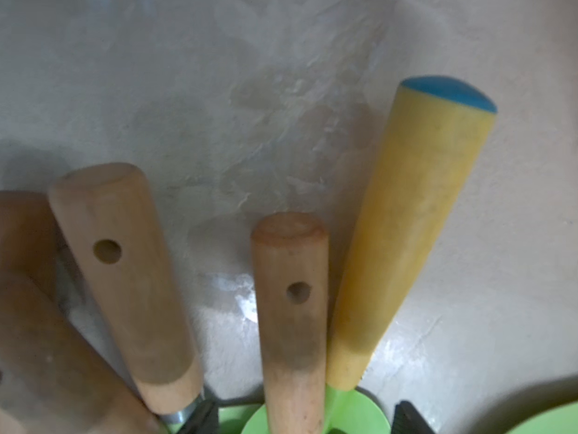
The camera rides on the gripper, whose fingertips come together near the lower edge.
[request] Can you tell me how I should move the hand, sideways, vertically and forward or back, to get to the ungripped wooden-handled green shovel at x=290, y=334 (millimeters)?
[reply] 7 mm left, then 23 mm up, then 9 mm forward
